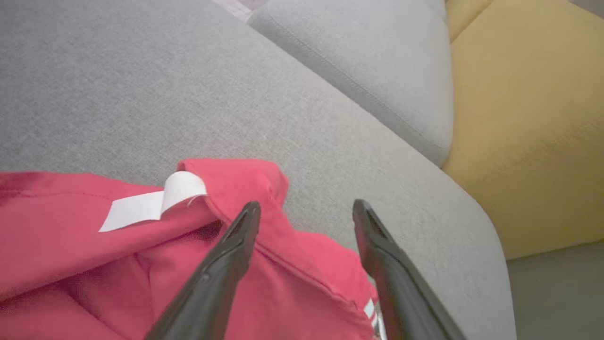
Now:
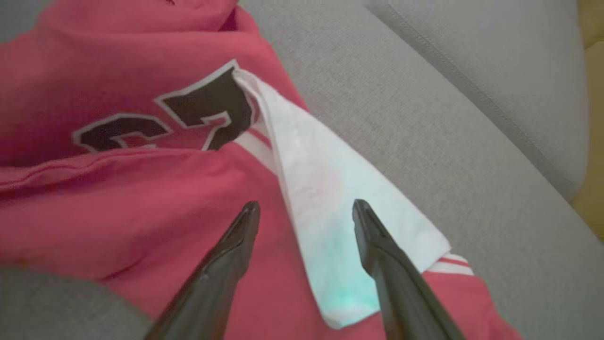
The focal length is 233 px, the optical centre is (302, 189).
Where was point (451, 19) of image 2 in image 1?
[326, 27]
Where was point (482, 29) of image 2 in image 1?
[353, 33]
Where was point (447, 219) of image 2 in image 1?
[311, 186]
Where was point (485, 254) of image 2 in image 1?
[346, 206]
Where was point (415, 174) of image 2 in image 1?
[283, 155]
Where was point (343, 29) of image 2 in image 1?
[215, 45]
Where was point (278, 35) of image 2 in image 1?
[150, 55]
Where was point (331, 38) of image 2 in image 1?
[202, 54]
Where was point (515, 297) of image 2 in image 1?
hidden
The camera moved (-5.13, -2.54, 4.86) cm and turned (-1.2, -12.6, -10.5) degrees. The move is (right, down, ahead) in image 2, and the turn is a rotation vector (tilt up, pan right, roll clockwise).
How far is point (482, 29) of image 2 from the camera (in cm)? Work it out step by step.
Match in image 1: (353, 33)
Lens distortion: too large to triangulate
Estimated depth ≈ 42.8 cm
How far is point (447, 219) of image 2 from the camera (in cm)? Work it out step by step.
Match in image 1: (311, 186)
Lens distortion: small
Corrected for the turn = (311, 186) rotated by (1.2, 12.6, 10.5) degrees = (364, 187)
Shift in x = 364 - 447 = -83 px
Pixels from centre = 364 - 302 = 62 px
Depth = (focal length * move right - pixels from centre * move ahead) / shift = (233 * (-5.13) - 62 * 4.86) / (-83) = (-1195.29 - 301.32) / (-83) = -1496.61 / (-83) = 18.0 cm
